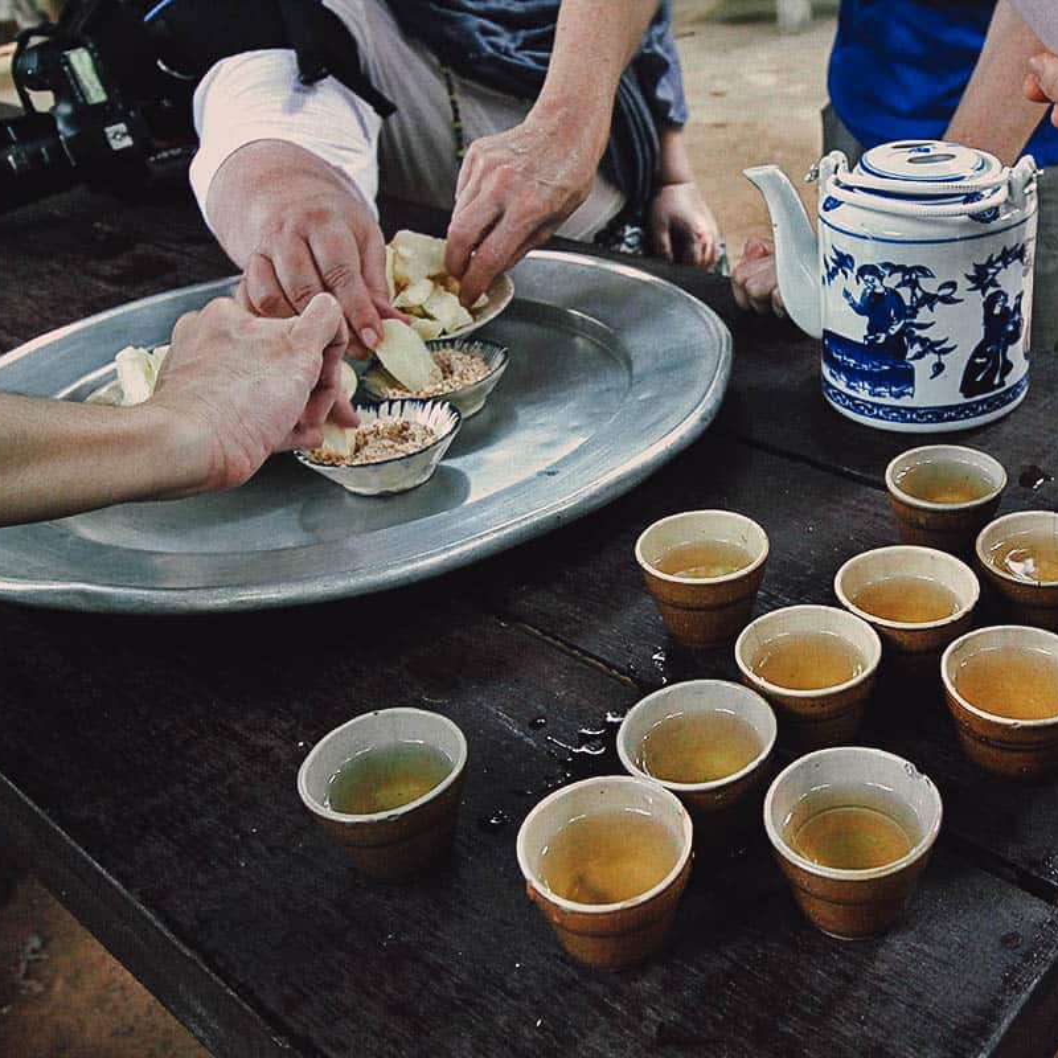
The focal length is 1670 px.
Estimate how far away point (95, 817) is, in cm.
69.7
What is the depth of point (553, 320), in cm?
105.8
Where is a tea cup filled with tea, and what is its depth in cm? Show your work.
Pixel: (607, 866)
Endpoints: (607, 776), (607, 968)
Apparent size = 968 - 776 = 192 px
Real size: about 7.3 cm
Distance from the camera = focal length * real size / apparent size = 1670 * 7.3 / 192 = 63.5 cm
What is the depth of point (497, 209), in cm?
101.1
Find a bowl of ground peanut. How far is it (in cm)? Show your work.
Pixel: (386, 446)
Endpoints: (308, 468), (462, 421)
Apparent size = sqrt((462 - 308)^2 + (468 - 421)^2) = 161 px
Real size: about 8.4 cm
Distance from the camera = focal length * real size / apparent size = 1670 * 8.4 / 161 = 87.1 cm
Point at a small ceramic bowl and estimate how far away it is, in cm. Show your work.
Pixel: (851, 788)
Endpoints: (851, 746), (854, 938)
Apparent size = sqrt((854 - 851)^2 + (938 - 746)^2) = 192 px
Real size: about 7.3 cm
Distance from the camera = focal length * real size / apparent size = 1670 * 7.3 / 192 = 63.5 cm
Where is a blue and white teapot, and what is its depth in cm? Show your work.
Pixel: (911, 279)
Endpoints: (868, 152), (963, 429)
Apparent size = sqrt((963 - 868)^2 + (429 - 152)^2) = 293 px
Real size: about 15.0 cm
Distance from the camera = focal length * real size / apparent size = 1670 * 15.0 / 293 = 85.5 cm
